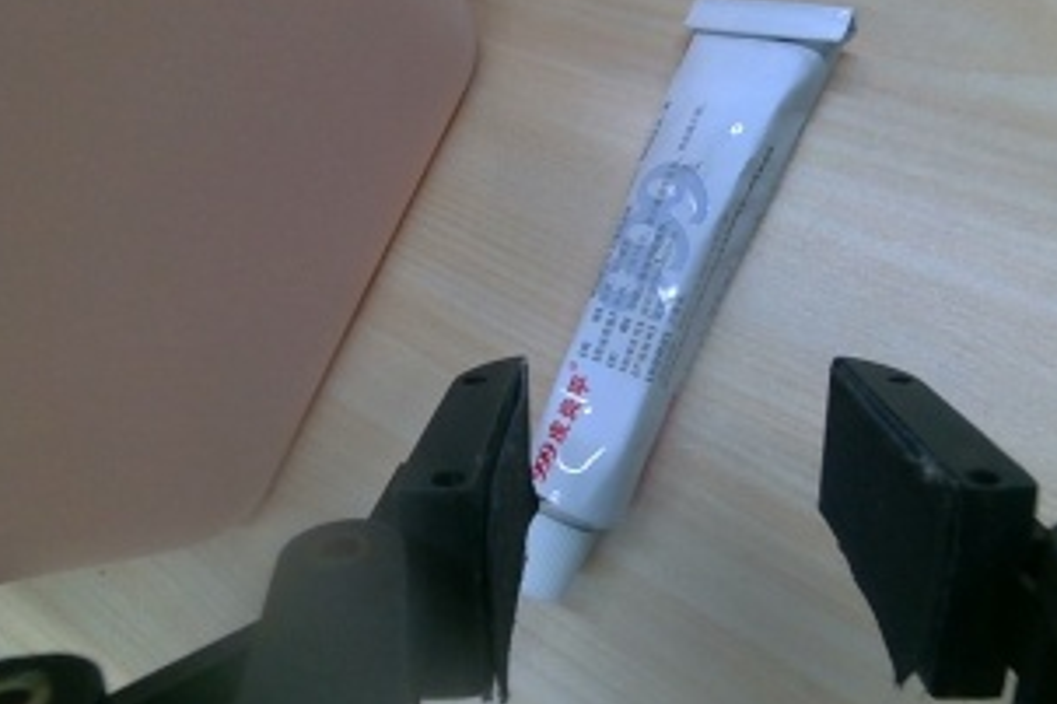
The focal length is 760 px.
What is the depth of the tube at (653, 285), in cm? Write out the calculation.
True span ≈ 2.6 cm
Edge pixels: (606, 263), (716, 315)
Span in pixels = √((716 - 606)² + (315 - 263)²) = 122 px
Distance from the camera = focal length · true span / span in pixels = 760 · 2.6 / 122 = 16.2 cm
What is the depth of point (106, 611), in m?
0.195
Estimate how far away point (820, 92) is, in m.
0.157
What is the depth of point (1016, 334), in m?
0.145
